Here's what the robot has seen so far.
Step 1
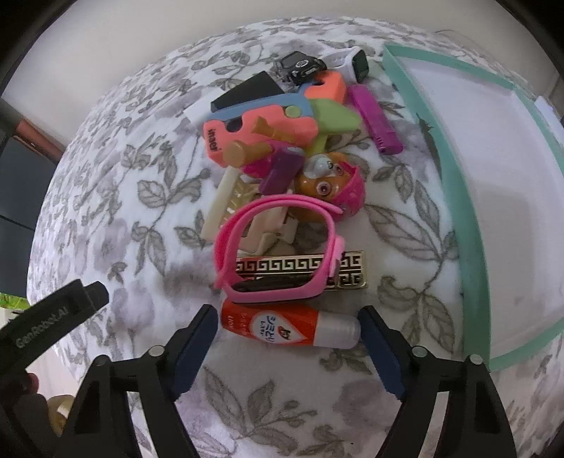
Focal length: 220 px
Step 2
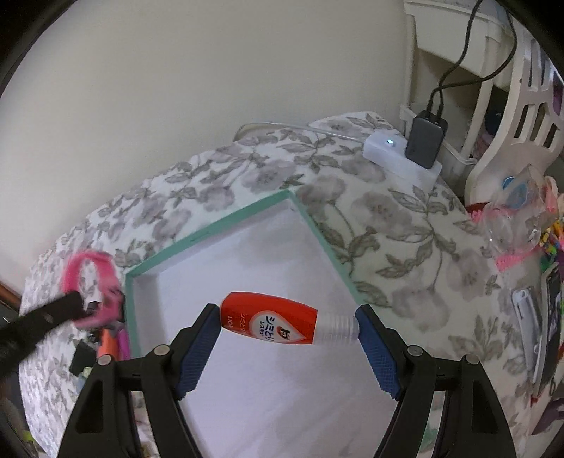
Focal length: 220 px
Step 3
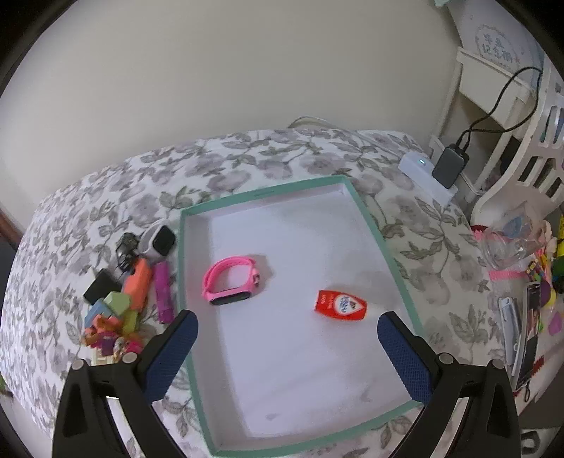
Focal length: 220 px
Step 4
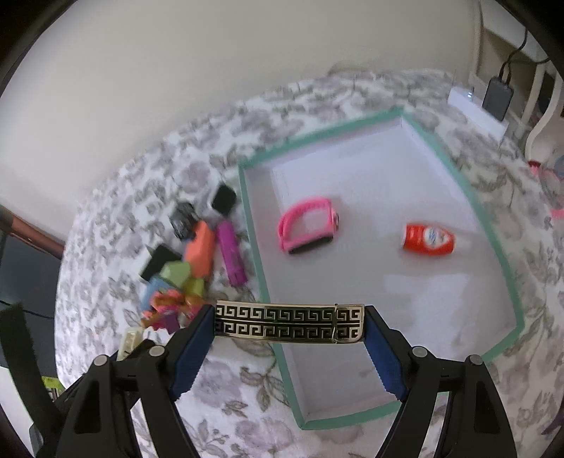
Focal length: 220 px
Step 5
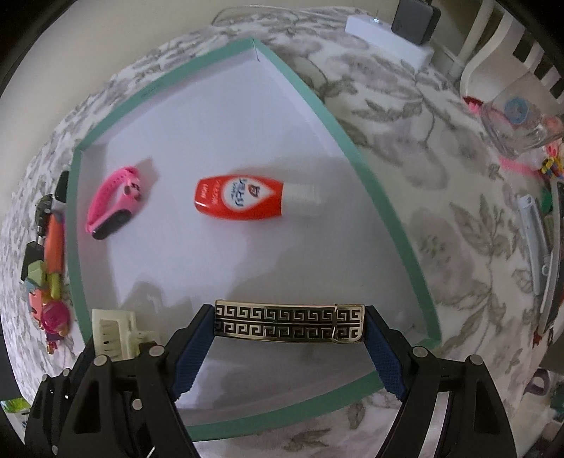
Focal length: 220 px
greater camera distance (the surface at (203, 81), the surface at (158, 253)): The surface at (203, 81)
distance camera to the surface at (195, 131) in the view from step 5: 6 inches
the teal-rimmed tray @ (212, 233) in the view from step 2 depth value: 9 inches
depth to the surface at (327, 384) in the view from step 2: 6 inches
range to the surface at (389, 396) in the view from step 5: 4 inches
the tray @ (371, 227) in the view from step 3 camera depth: 10 inches
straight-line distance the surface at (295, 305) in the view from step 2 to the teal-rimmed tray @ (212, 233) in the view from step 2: 6 inches
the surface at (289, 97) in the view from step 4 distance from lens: 13 inches
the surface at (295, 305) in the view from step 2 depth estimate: 4 inches
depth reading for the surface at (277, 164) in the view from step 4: 10 inches
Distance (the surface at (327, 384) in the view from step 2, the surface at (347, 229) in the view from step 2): 6 inches
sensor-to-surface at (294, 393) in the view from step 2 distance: 6 inches
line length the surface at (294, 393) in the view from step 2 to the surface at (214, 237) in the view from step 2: 7 inches
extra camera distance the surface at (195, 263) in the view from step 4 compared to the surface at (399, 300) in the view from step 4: 2 inches
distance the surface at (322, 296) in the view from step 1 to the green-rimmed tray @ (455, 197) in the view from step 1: 4 inches
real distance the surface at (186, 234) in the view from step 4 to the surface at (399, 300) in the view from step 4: 9 inches
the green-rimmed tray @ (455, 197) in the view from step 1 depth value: 4 inches
